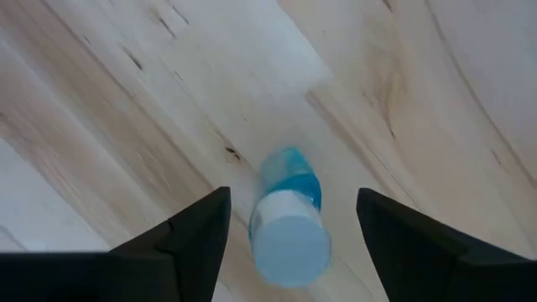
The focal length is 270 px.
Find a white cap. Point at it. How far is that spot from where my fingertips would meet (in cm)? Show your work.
Where the fingertips would meet: pixel (295, 198), depth ~ 10.9 cm
White cap: pixel (288, 216), depth ~ 7.3 cm
Ahead = object depth - fingertip depth = 7.3 - 10.9 = -3.6 cm
Right of the fingertips ~ -0.5 cm
Down from the fingertips ~ -0.1 cm
Total distance = sqrt(ahead**2 + right**2 + down**2) = sqrt((-3.6)**2 + (-0.5)**2 + (-0.1)**2) = 3.6 cm
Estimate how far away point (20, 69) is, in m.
0.158
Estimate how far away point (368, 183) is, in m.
0.161
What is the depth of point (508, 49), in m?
0.146
